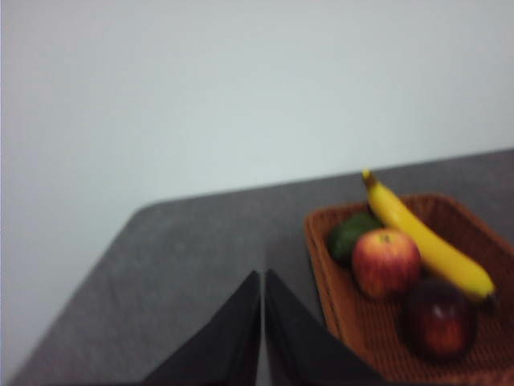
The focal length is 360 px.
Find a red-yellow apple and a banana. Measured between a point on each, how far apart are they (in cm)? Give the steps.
Red-yellow apple: pixel (386, 259), depth ≈ 36.0 cm
Banana: pixel (445, 261), depth ≈ 37.5 cm
Offset in the image plane ≈ 6.5 cm
Depth offset = 37.5 − 36.0 = 1.5 cm
Distance = √(offset in the image plane² + depth offset²) = √(6.5² + 1.5²) = 6.7 cm
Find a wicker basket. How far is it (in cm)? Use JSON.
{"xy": [363, 322], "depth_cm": 36.7}
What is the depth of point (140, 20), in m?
0.621
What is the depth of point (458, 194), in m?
0.612
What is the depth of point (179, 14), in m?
0.620
